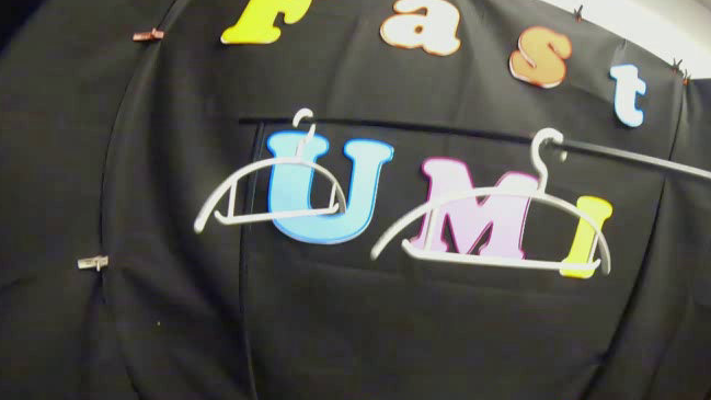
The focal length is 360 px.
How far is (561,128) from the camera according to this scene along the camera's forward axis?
2.945 feet

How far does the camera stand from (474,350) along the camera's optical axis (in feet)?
3.111

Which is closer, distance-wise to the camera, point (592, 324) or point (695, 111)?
point (695, 111)

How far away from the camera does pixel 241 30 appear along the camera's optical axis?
0.894m

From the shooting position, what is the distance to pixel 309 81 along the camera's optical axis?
91.4 cm

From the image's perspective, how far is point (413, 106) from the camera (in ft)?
3.039

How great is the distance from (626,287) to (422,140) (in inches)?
33.96

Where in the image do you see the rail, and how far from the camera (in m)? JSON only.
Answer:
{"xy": [664, 164], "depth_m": 0.299}

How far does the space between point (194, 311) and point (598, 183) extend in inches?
52.44

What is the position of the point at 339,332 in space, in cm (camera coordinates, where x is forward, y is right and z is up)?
(96.5, -6.6, -43.2)

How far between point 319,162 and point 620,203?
0.910 metres

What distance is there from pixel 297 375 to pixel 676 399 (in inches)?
47.48

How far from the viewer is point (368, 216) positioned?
0.933 m

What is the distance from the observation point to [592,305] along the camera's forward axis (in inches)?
34.56

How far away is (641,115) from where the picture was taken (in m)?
0.800

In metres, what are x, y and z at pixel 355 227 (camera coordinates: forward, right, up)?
(0.935, -0.001, -0.082)
